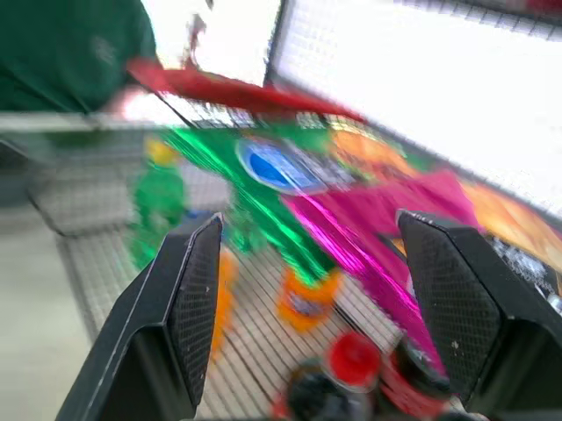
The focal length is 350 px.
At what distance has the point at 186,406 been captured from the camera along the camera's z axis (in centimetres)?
7.1

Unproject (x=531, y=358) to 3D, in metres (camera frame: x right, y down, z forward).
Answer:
(0.044, 0.026, 0.059)

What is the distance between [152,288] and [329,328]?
38.6cm

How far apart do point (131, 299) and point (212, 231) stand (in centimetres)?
3.1

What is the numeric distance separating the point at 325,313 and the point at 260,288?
0.09 metres

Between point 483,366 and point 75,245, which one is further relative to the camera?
point 75,245

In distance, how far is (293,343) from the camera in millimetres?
392

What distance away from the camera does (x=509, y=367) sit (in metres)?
0.06

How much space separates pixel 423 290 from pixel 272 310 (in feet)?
1.16

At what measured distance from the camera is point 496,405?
0.07m

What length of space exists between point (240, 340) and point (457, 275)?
1.128ft

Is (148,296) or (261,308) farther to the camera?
(261,308)

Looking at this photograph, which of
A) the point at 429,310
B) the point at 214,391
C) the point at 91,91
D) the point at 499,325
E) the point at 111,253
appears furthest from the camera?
the point at 91,91

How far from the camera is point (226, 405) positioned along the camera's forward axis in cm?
31.5

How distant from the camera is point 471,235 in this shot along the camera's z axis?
7.7cm

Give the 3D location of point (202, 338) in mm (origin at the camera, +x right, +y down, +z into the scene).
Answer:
(-16, 29, 78)

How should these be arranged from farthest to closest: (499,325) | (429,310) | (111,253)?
(111,253)
(429,310)
(499,325)

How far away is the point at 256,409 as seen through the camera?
1.038ft

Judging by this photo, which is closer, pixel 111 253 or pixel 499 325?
pixel 499 325

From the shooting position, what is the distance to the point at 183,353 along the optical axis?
6.6cm

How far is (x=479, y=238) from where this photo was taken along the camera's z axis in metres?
0.08

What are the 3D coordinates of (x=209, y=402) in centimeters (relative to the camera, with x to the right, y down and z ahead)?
(-6.1, 17.7, 31.6)

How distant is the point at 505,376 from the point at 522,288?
17mm
